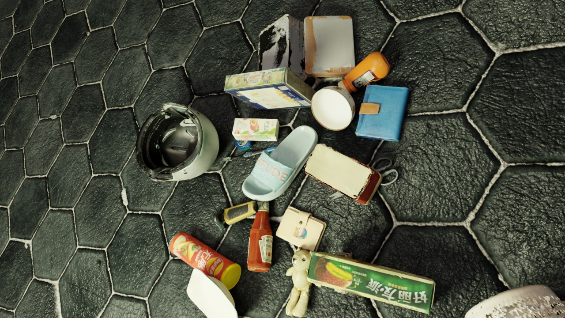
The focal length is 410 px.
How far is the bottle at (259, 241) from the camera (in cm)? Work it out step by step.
Opposite edges: (264, 201), (258, 272)
True span parallel to the image plane ~ 18.1 cm
Span in pixels = sqrt((264 - 258)**2 + (272 - 201)**2) = 71 px
Depth = focal length * true span / span in pixels = 410 * 18.1 / 71 = 104.5 cm
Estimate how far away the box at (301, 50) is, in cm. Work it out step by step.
Opposite edges: (259, 48), (354, 48)
True span parallel to the image plane ~ 25.7 cm
Span in pixels = 354 - 259 = 95 px
Depth = focal length * true span / span in pixels = 410 * 25.7 / 95 = 110.9 cm
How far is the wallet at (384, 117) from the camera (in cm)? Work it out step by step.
Opposite edges: (387, 86), (376, 139)
True span parallel to the image plane ~ 13.1 cm
Span in pixels = sqrt((387 - 376)**2 + (139 - 86)**2) = 54 px
Depth = focal length * true span / span in pixels = 410 * 13.1 / 54 = 99.5 cm
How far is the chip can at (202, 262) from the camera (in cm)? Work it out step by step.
Opposite edges: (172, 239), (239, 280)
True span parallel to the image plane ~ 21.1 cm
Span in pixels = sqrt((239 - 172)**2 + (280 - 239)**2) = 79 px
Depth = focal length * true span / span in pixels = 410 * 21.1 / 79 = 109.5 cm
